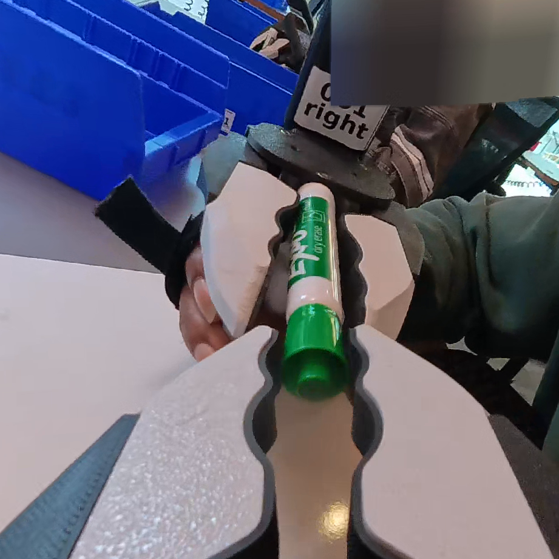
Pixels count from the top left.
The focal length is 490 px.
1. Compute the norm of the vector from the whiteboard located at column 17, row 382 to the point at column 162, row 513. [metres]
About 0.192 m, straight-line.
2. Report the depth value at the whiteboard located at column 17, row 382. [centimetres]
Somewhere near 23.2 cm.
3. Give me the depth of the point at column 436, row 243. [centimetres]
Looks like 42.1 cm.
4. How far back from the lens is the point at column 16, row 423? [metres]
The camera is 0.214 m from the point at column 16, row 423.
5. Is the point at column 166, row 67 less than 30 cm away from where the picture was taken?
No
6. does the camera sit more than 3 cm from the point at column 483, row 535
Yes
